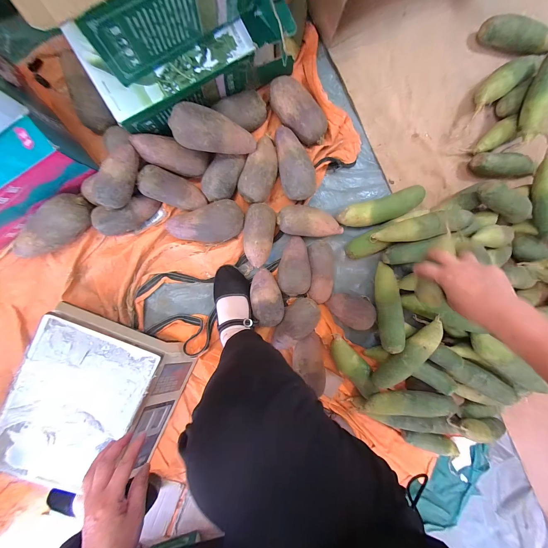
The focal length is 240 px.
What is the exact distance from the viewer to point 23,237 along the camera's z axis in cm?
47.2

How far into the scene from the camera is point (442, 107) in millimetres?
597

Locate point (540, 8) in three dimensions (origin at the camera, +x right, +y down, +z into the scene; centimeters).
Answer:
(67.6, -67.3, 60.9)

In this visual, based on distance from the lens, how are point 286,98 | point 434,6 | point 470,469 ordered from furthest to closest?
point 470,469 → point 434,6 → point 286,98

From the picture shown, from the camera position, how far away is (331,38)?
0.532 meters

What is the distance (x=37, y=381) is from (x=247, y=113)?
68.1 centimetres

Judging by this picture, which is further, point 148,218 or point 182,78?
point 148,218

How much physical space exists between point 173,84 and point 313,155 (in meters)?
0.307

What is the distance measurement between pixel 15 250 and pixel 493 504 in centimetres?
146.8

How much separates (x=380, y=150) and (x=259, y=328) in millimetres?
536

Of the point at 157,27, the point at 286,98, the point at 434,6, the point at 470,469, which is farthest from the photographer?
the point at 470,469

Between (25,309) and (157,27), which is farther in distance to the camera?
(25,309)

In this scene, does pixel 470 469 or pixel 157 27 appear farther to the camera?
pixel 470 469

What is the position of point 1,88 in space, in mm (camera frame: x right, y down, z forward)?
(-399, -271, 352)

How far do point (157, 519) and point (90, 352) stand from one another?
1.761ft

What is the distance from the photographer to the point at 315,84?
51.8cm

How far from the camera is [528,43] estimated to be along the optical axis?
583 millimetres

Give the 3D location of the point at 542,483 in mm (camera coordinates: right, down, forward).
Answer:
(900, 701, 804)

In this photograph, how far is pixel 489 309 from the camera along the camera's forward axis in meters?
0.306

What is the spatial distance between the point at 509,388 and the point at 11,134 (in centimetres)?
110.8

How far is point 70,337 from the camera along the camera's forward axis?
18.35 inches

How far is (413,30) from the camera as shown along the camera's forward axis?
22.36 inches

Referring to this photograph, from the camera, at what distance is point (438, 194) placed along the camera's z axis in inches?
24.79
